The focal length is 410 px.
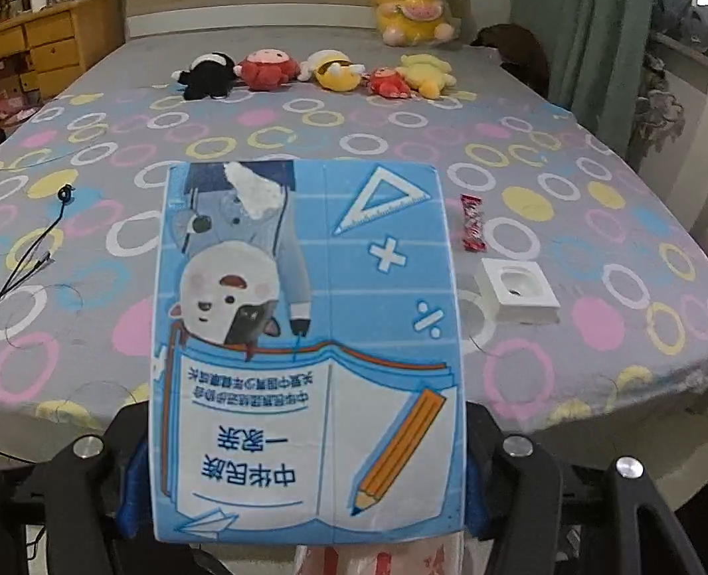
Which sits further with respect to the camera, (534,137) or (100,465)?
(534,137)

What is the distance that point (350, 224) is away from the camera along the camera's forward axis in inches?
3.22

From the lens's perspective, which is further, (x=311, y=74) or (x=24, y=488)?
(x=311, y=74)

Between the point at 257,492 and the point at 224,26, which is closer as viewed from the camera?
the point at 257,492

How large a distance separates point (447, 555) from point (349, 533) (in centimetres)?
57.7

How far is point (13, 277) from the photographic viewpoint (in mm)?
452

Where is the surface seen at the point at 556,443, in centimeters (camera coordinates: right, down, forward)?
(27.7, 21.0, 47.3)

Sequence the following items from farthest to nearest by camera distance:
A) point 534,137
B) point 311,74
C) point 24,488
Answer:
point 311,74 → point 534,137 → point 24,488

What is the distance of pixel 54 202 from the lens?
1.948 ft

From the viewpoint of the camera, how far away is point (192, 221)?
7.8cm

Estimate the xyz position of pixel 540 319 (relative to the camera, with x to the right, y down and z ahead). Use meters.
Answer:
(0.250, 0.045, 0.505)

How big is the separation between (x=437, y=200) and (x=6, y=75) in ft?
8.097

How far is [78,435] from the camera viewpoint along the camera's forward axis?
35.6cm

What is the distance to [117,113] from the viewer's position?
896 mm

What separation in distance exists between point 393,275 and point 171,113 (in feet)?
3.421

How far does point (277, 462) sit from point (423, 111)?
1091mm

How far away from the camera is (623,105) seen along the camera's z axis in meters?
1.126

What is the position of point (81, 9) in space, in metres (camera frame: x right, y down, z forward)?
(-1.163, -1.223, 1.175)

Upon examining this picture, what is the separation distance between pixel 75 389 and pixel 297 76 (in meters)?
1.080

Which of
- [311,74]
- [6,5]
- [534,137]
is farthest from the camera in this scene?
[6,5]

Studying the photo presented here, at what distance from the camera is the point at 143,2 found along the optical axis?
1.505 metres

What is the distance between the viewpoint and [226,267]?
0.076 metres

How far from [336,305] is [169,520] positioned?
54 millimetres
